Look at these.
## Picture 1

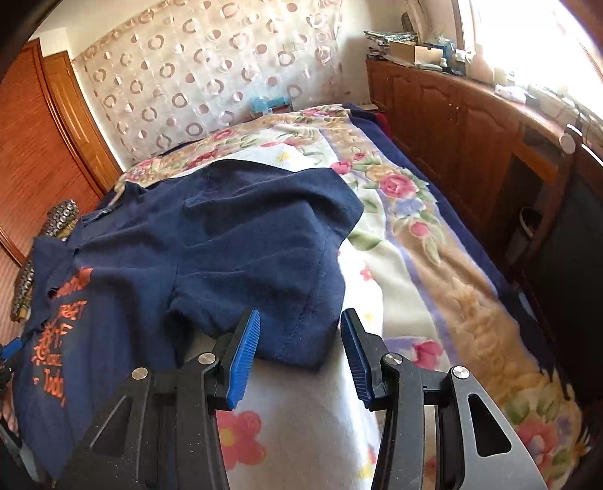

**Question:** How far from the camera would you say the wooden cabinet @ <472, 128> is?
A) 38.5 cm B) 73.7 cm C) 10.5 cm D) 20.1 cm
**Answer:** B)

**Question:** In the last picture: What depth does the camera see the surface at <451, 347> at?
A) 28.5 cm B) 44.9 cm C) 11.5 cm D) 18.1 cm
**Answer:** A)

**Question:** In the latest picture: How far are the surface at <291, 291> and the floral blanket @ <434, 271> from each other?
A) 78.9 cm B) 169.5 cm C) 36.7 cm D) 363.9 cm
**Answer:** C)

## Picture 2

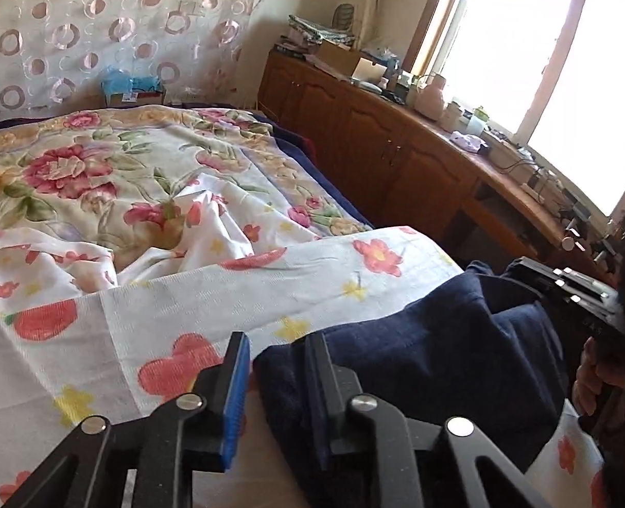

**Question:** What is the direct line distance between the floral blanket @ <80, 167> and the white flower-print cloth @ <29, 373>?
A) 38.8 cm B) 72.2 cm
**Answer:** B)

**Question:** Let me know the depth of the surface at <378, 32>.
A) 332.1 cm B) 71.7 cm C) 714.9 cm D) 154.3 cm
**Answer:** D)

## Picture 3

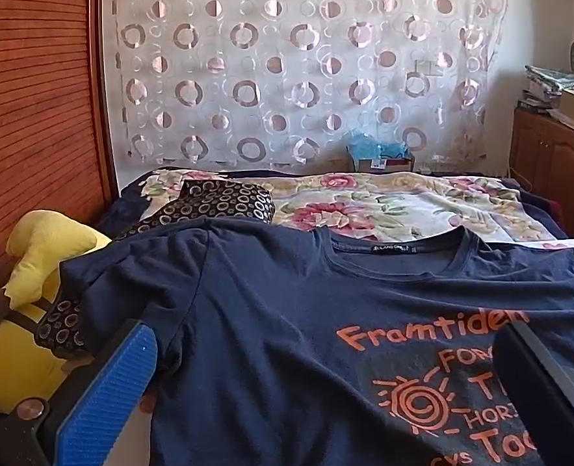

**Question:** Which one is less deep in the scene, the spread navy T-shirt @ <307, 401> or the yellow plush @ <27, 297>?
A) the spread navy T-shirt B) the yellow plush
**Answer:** A)

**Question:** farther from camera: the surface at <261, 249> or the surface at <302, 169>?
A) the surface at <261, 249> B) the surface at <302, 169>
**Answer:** B)

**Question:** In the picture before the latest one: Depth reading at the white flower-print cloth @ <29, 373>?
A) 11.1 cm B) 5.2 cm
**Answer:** A)

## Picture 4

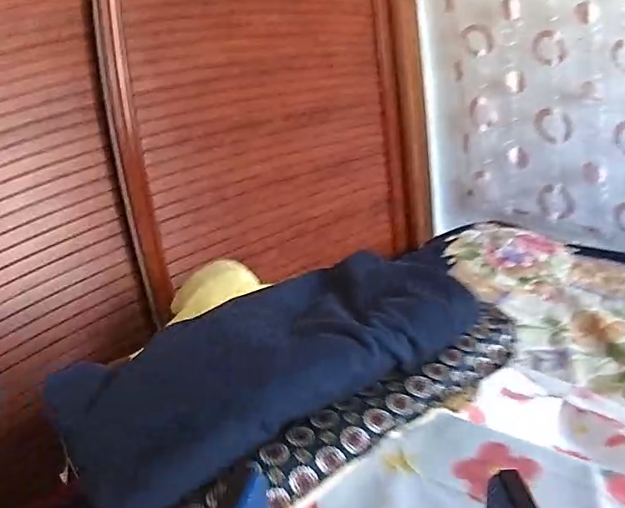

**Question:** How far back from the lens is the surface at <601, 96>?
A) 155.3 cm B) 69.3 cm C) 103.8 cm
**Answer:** A)

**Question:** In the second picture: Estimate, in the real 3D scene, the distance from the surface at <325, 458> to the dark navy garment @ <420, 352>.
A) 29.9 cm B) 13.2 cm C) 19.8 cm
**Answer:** B)

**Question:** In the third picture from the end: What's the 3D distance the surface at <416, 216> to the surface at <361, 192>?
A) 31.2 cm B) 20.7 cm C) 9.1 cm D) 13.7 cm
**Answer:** A)

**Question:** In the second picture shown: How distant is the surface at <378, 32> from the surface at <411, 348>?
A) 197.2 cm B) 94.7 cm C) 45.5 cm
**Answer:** A)

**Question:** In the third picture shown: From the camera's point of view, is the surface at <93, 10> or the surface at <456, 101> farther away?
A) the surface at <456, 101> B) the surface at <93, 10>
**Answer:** A)

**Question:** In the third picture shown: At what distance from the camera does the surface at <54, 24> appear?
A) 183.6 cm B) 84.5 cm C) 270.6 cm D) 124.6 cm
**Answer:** B)

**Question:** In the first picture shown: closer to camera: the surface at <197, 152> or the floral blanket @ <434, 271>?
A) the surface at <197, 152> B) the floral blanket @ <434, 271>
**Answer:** B)

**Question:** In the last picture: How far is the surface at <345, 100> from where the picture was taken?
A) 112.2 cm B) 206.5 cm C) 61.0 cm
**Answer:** A)

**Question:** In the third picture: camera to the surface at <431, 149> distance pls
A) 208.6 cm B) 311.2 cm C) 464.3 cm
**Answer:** A)

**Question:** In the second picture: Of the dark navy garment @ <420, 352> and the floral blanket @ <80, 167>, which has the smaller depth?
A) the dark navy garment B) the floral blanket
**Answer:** A)

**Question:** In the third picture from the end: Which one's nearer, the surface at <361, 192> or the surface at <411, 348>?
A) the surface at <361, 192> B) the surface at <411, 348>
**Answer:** B)

